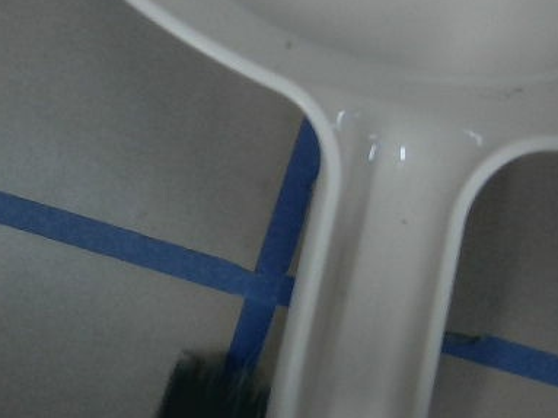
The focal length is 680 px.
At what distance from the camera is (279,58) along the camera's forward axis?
193 mm

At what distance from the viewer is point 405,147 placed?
0.139 meters

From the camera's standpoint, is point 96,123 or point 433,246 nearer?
point 433,246

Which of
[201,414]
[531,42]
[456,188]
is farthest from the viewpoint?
[201,414]

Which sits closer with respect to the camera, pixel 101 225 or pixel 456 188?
pixel 456 188

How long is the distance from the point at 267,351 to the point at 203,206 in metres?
0.050

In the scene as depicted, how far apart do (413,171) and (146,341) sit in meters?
0.113

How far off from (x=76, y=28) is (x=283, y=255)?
3.57 inches

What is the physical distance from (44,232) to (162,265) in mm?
37

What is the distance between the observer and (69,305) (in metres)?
0.210

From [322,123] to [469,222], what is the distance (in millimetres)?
92

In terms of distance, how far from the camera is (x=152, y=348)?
0.213 meters

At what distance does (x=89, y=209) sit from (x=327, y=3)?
0.305 ft

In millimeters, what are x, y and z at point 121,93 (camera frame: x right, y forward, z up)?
(-46, 199, 34)

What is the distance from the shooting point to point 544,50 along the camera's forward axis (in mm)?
195

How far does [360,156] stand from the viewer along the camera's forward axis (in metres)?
0.138

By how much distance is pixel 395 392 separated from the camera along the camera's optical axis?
137mm

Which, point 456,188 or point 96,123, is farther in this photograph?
point 96,123

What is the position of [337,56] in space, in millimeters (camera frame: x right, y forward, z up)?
(17, 196, 44)

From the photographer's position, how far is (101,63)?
0.649 ft

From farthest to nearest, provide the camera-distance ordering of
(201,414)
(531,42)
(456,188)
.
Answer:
(201,414) → (531,42) → (456,188)

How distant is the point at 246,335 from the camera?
212mm

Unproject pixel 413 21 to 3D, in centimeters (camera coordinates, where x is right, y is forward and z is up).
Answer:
(3.8, 19.4, 5.4)
